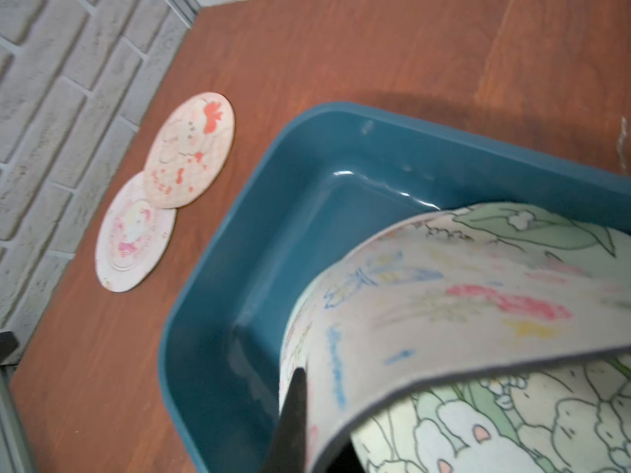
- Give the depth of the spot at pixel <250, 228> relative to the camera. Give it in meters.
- 0.226 m.
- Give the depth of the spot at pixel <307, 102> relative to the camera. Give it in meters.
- 0.312 m.
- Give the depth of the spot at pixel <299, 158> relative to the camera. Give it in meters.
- 0.229 m.
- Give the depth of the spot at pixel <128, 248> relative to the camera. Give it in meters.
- 0.390 m.
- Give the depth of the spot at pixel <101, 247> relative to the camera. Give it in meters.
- 0.423 m.
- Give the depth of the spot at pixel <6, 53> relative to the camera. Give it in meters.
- 0.375 m.
